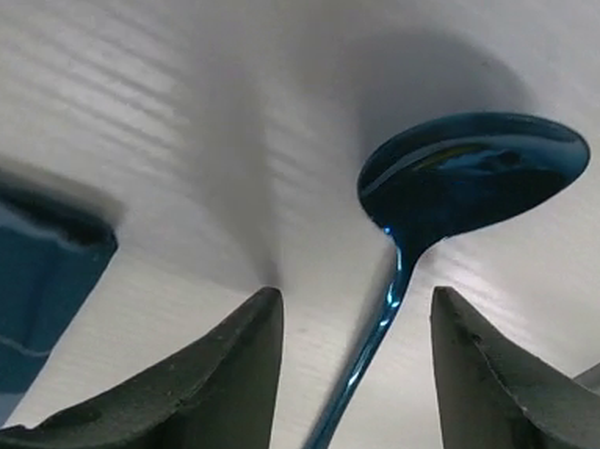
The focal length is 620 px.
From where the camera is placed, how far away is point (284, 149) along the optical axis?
0.121 m

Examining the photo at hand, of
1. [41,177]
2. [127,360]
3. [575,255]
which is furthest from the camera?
[127,360]

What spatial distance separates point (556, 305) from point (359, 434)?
0.275 ft

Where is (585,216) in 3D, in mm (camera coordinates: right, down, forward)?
(67, -2, 137)

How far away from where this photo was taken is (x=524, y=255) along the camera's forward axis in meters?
0.146

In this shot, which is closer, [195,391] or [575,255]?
[195,391]

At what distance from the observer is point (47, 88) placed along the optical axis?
110 millimetres

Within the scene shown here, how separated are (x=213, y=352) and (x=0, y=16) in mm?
63

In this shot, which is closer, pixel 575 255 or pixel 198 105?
pixel 198 105

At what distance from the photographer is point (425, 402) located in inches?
7.71

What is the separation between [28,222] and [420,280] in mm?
88

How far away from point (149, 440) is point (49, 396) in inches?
5.13

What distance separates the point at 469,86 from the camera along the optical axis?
0.112 m

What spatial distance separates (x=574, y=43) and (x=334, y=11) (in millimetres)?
44

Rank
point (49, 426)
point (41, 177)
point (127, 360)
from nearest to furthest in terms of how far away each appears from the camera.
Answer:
point (49, 426), point (41, 177), point (127, 360)

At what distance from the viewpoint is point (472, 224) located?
0.127 metres

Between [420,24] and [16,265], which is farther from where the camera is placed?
[16,265]

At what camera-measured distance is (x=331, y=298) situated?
0.506ft

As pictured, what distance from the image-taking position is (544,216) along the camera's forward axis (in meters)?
0.137

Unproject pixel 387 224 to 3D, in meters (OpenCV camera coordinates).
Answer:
(0.019, 0.000, 0.129)

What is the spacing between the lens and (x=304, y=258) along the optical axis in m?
0.144

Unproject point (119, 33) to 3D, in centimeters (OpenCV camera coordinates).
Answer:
(-2.9, -3.1, 10.3)
